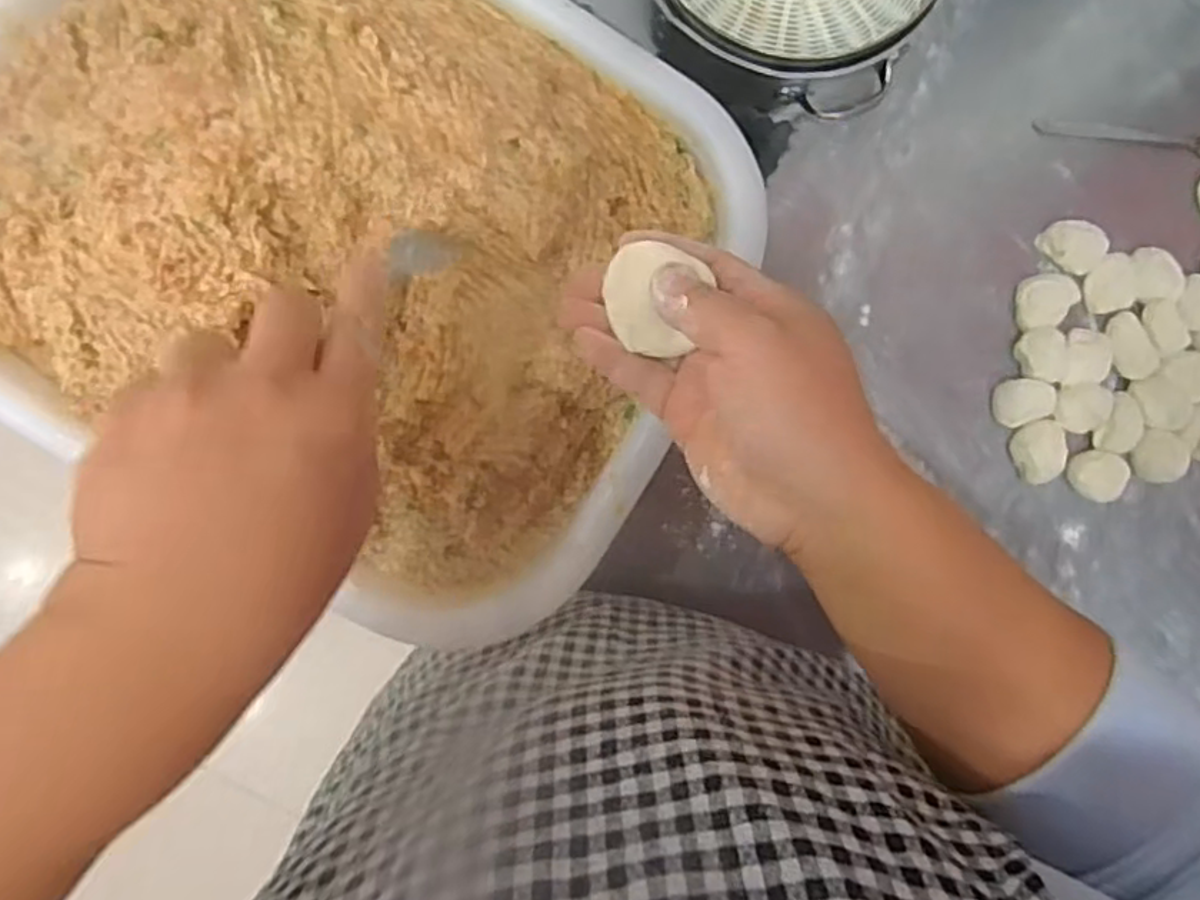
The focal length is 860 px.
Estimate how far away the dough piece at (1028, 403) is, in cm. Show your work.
Edges: (990, 402), (1057, 402)
Physical size ~ 4.2 cm
Size in the image = 1057 - 990 = 67 px
Depth = focal length * physical size / size in the image = 860 * 4.2 / 67 = 53.9 cm
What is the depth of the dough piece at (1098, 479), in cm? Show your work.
Edges: (1065, 475), (1132, 475)
Physical size ~ 4.3 cm
Size in the image = 1132 - 1065 = 67 px
Depth = focal length * physical size / size in the image = 860 * 4.3 / 67 = 55.2 cm
